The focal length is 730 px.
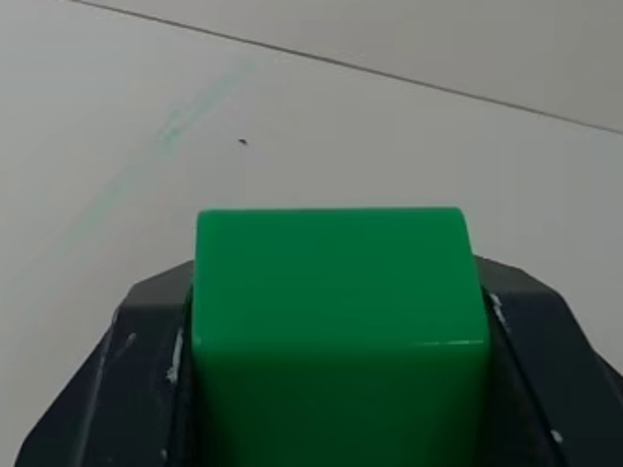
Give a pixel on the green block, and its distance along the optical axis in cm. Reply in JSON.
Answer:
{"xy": [337, 335], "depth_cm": 7.0}

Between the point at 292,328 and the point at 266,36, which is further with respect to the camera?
the point at 266,36

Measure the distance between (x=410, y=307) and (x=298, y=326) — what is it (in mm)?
11

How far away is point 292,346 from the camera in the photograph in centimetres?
6.9

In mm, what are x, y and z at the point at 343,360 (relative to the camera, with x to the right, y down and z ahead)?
(3, 12, 70)

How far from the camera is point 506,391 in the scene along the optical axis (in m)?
0.069

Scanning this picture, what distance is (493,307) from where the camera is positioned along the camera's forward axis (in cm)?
7.5

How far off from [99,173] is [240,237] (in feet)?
0.270

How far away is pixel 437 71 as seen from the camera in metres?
0.171

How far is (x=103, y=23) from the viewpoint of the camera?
0.624 feet

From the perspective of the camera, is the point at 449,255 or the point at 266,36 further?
the point at 266,36

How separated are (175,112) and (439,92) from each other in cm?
6.0

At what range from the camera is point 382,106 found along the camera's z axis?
0.536ft

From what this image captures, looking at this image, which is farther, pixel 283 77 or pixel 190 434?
pixel 283 77

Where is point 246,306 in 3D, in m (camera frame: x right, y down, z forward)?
(-0.007, 0.007, 0.072)

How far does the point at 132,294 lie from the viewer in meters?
0.077

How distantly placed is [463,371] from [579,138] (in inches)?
3.84

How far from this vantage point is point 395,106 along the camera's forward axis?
163 mm
